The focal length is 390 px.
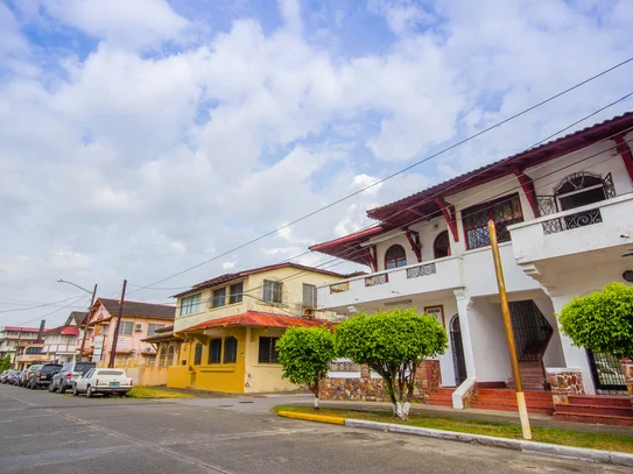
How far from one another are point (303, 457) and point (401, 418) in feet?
16.2

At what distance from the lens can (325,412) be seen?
40.0 ft

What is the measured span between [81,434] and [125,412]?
15.9ft

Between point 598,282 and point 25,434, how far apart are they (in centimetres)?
1538

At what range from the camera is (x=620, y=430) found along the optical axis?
8518 millimetres

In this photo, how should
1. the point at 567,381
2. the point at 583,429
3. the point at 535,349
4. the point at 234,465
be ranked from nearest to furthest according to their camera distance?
the point at 234,465 → the point at 583,429 → the point at 567,381 → the point at 535,349

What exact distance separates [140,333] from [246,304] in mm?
23519

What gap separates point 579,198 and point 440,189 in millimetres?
4453

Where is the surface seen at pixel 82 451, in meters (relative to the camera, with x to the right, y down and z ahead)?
(-4.09, 3.75, 6.70)

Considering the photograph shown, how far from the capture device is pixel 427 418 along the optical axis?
10558mm

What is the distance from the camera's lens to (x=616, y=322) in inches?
279

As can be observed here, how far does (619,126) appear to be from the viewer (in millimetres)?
11143

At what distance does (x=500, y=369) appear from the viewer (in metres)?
14.4

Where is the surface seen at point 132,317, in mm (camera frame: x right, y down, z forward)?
(-20275, 8866, 42309)

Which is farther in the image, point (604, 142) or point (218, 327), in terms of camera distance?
point (218, 327)

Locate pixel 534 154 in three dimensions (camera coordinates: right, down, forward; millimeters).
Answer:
(7009, -2658, 12616)

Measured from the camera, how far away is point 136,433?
337 inches

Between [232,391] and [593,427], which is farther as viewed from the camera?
[232,391]

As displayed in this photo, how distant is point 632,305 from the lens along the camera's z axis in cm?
704

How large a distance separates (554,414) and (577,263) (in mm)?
4251

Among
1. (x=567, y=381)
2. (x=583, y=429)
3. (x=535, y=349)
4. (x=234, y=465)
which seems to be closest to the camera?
(x=234, y=465)

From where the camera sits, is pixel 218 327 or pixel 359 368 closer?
pixel 359 368

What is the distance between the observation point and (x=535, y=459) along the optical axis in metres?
6.59
